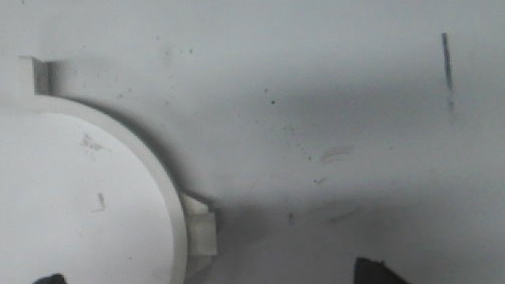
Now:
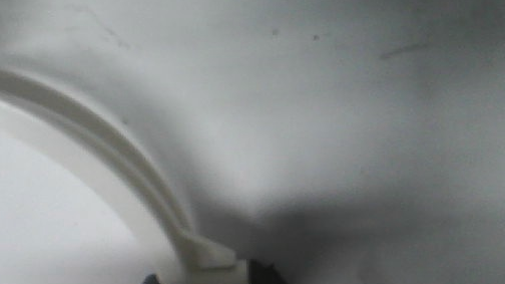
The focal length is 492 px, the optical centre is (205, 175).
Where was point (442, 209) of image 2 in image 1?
out of view
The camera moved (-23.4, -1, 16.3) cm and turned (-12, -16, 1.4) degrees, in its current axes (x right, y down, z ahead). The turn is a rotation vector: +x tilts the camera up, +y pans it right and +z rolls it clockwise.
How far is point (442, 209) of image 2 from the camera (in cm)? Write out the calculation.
Match in image 1: out of view, so can't triangulate
Depth by eye ≈ 11.1 cm
